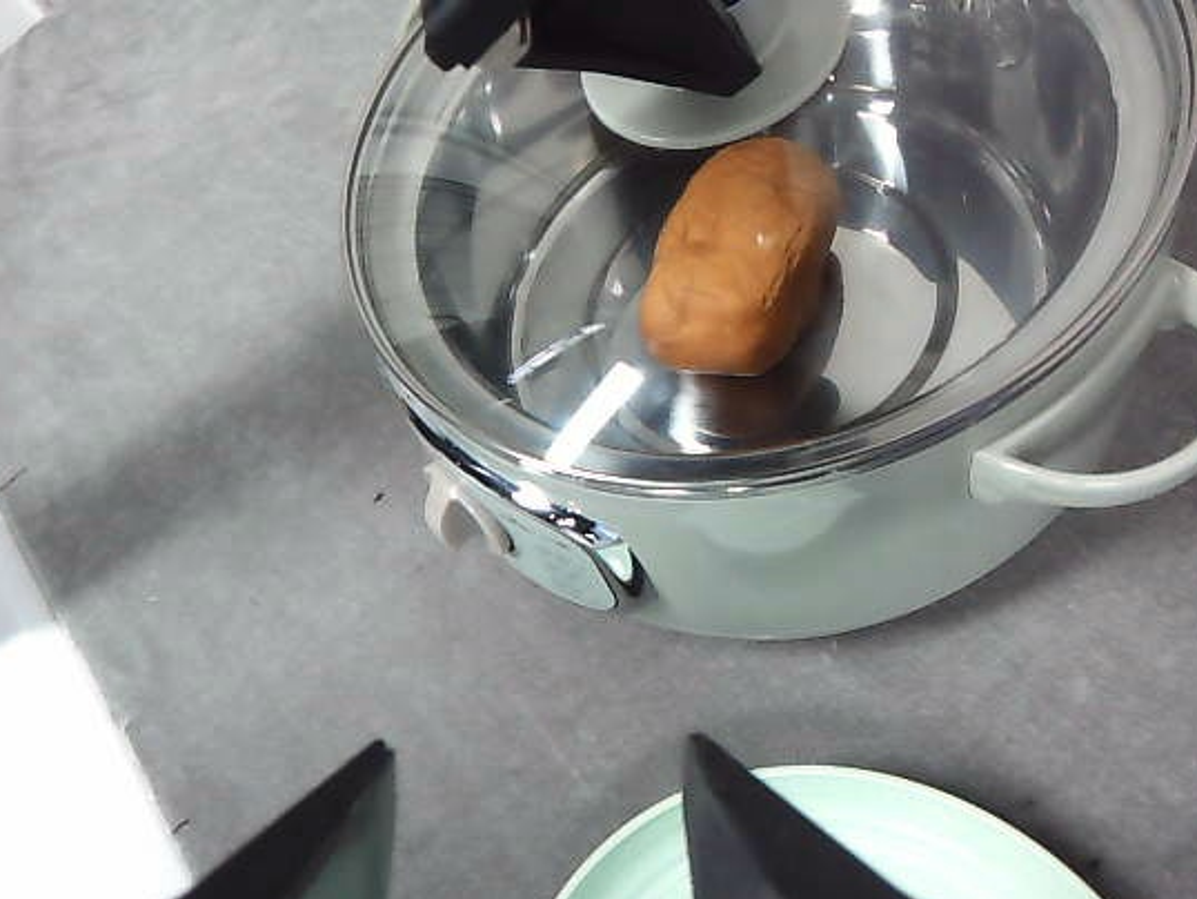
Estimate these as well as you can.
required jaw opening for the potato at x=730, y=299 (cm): 5.6
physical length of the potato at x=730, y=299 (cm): 8.1
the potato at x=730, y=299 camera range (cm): 31.9
